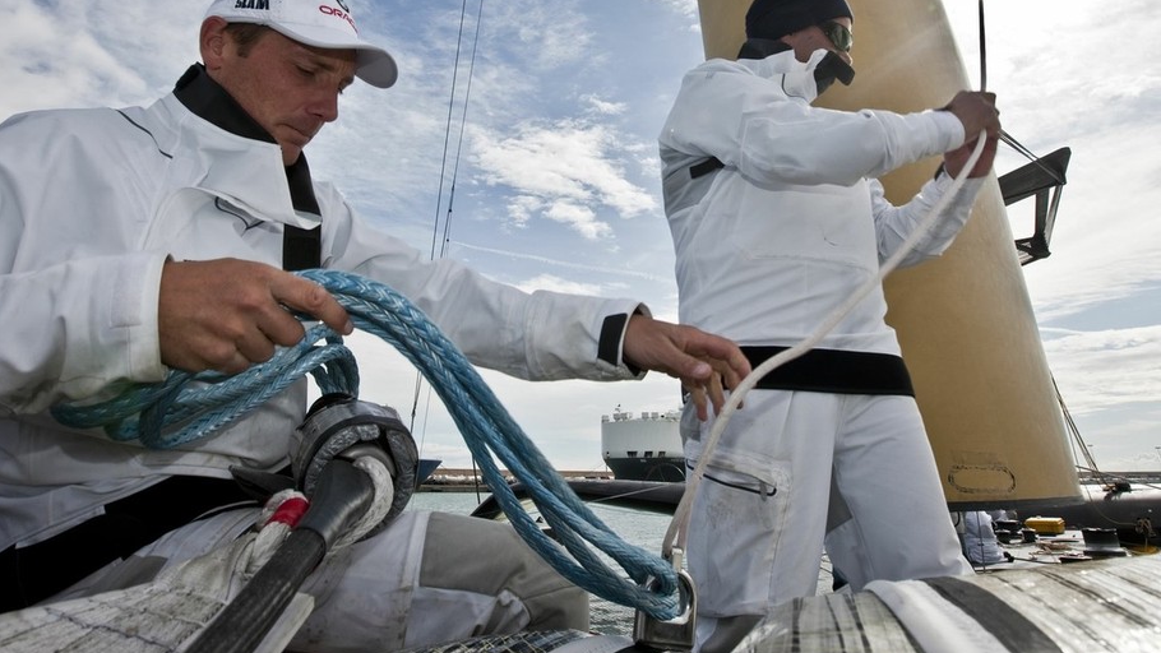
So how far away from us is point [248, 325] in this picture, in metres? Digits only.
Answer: 0.82
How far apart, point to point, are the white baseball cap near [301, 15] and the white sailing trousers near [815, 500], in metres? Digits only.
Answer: 1.18
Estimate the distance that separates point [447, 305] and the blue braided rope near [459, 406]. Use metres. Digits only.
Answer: 0.32
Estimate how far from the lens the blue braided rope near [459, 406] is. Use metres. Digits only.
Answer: 1.03
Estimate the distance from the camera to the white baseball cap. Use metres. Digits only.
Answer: 1.32
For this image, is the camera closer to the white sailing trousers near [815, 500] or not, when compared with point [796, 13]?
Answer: Yes.
